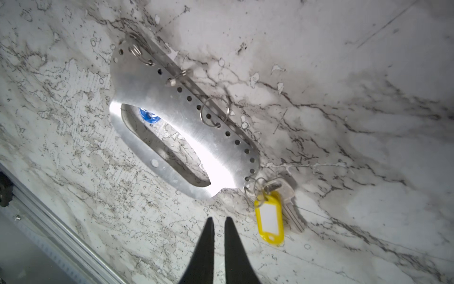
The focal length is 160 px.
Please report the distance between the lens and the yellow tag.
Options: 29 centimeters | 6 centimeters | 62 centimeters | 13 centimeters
13 centimeters
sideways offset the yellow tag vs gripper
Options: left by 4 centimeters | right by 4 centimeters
right by 4 centimeters
